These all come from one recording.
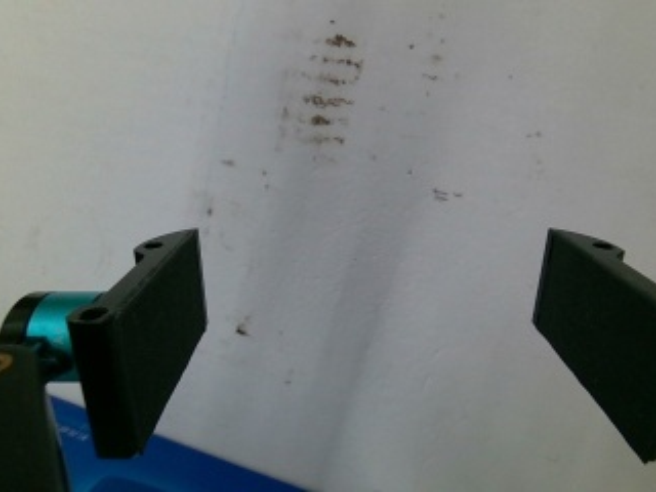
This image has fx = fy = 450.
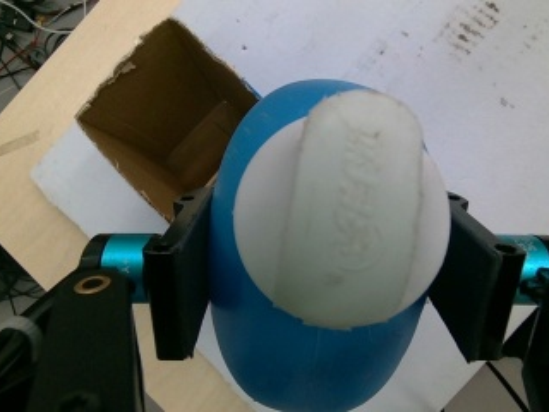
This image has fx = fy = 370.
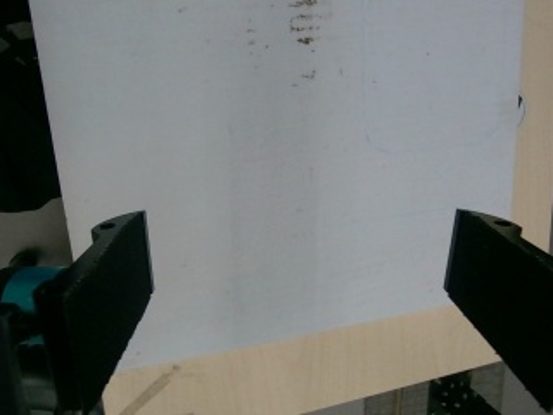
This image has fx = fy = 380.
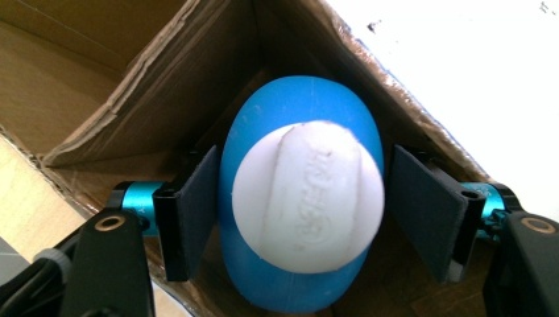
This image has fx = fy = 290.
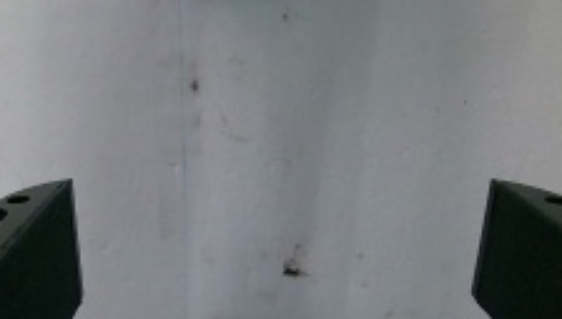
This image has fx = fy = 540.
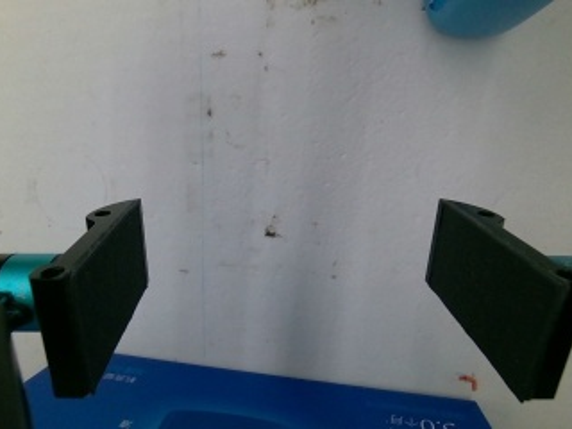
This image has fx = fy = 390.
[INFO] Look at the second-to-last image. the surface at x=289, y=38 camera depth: 191 mm
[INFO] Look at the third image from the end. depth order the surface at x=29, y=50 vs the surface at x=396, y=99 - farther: the surface at x=29, y=50
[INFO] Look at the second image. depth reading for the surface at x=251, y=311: 87 mm
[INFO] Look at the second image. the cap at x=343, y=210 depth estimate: 64 mm
